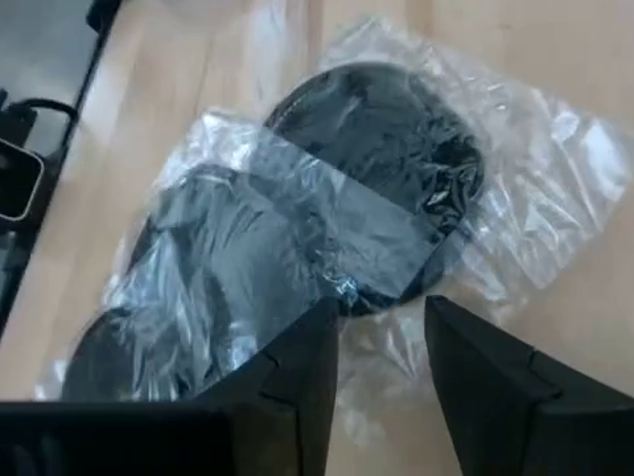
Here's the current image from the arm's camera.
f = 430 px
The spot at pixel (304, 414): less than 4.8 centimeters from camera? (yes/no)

no

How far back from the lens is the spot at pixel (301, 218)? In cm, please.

12.6 centimeters

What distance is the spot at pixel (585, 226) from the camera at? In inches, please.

4.0 inches

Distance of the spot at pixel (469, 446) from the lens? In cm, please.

7.8 centimeters

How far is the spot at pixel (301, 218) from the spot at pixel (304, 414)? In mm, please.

72 millimeters

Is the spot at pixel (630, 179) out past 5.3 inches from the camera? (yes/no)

no

